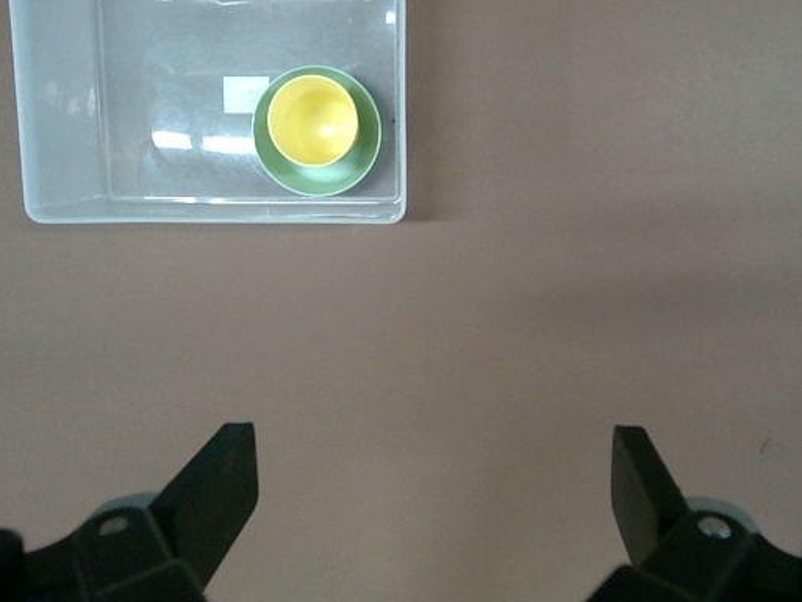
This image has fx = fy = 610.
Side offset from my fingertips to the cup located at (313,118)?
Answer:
136 mm left, approximately.
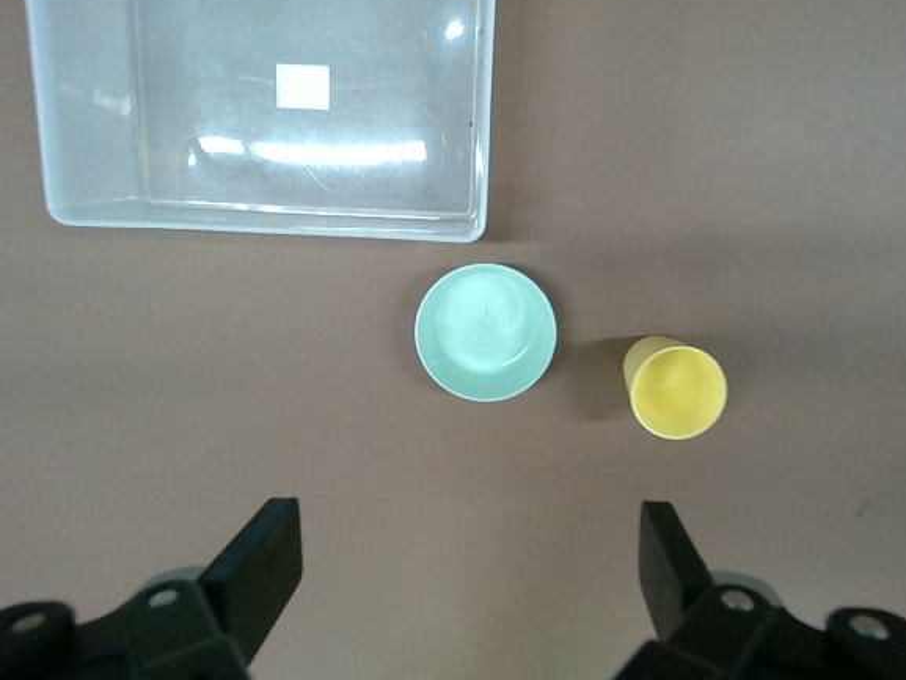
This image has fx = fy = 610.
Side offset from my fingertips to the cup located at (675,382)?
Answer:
161 mm right, approximately.
